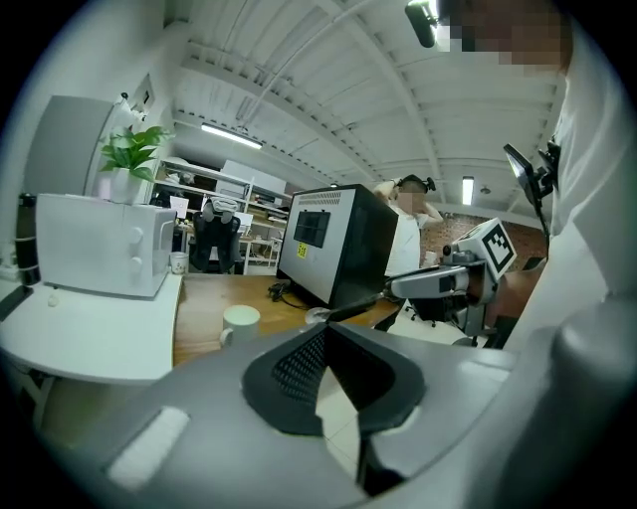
**For this image, determine the depth of pixel (447, 168). No need to be exact.**
7ft

**Is it pixel (309, 288) or pixel (390, 165) that's farther from the camera?**
pixel (390, 165)

**Which is closer to the camera if you compare pixel (417, 301) and pixel (195, 167)?**
pixel (417, 301)

**How far off is pixel (442, 183) from whoever took this picture? No need to be exact.**
9ft

